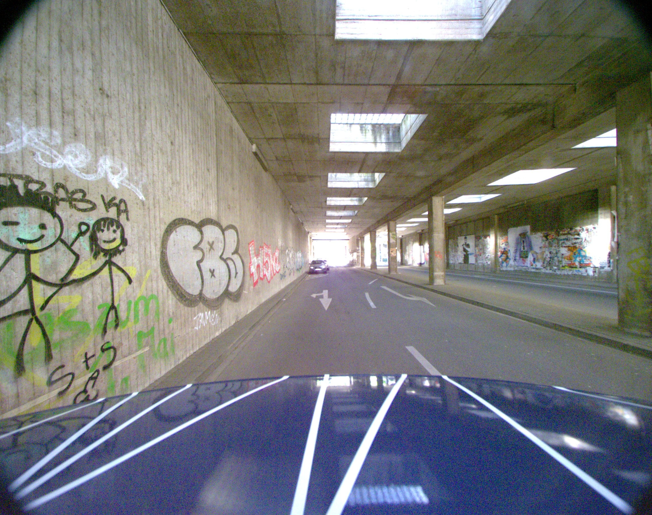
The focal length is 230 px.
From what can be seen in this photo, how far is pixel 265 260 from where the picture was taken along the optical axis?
26.7 feet

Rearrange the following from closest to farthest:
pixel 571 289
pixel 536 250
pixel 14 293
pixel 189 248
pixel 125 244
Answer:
pixel 14 293 < pixel 125 244 < pixel 189 248 < pixel 571 289 < pixel 536 250

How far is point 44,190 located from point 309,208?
45.6 ft

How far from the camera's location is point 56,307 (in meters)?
1.82

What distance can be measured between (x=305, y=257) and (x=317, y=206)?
34.8 ft

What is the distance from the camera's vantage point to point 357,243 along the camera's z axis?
35.4 m

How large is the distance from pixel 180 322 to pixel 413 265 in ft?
113

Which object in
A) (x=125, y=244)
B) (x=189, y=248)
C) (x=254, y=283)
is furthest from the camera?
(x=254, y=283)

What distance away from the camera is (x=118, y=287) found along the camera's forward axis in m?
2.38

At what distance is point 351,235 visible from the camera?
35098 mm

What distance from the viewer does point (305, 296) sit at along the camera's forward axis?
1013 centimetres

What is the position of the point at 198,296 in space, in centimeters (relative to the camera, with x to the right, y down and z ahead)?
(-216, 61, 383)

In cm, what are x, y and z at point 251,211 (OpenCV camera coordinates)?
(-221, -142, 667)

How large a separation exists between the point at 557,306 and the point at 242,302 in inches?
356

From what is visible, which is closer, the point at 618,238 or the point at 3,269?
the point at 3,269

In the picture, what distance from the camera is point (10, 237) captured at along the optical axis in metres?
1.56

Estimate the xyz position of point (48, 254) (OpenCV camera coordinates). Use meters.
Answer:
(-2.16, -0.05, 1.78)

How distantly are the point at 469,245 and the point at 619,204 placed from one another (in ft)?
63.6

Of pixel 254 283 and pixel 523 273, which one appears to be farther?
pixel 523 273

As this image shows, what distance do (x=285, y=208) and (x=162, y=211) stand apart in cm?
996

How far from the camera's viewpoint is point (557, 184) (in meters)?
11.1

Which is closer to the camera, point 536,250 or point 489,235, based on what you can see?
point 536,250

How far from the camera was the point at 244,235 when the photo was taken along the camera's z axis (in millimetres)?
6170
